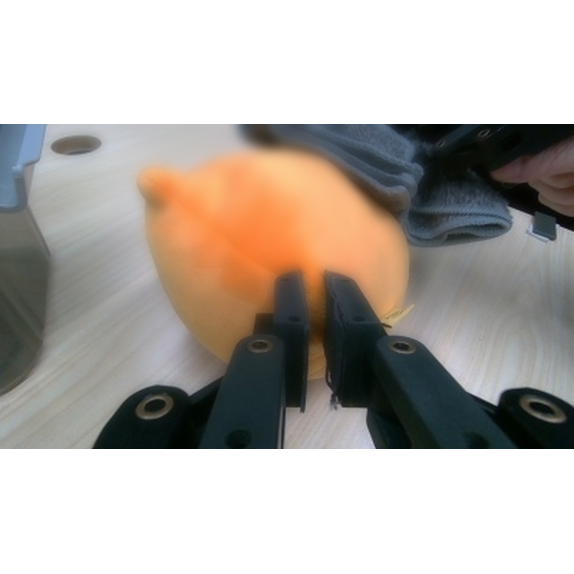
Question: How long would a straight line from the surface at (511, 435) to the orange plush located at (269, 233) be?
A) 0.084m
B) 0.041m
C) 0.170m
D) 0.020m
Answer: A

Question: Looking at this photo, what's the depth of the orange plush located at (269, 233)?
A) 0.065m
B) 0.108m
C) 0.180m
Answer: B

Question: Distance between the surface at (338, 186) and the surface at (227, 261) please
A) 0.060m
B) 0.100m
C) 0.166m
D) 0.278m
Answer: A

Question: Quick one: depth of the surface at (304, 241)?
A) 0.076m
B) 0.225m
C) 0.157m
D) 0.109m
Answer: D

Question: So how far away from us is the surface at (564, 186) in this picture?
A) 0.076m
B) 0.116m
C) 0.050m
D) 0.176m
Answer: D

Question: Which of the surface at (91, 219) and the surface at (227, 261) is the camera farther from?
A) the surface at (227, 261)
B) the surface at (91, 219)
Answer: B

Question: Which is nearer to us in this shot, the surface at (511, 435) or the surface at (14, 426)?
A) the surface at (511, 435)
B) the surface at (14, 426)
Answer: A

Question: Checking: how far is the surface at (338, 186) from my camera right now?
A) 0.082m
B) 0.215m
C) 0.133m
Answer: C

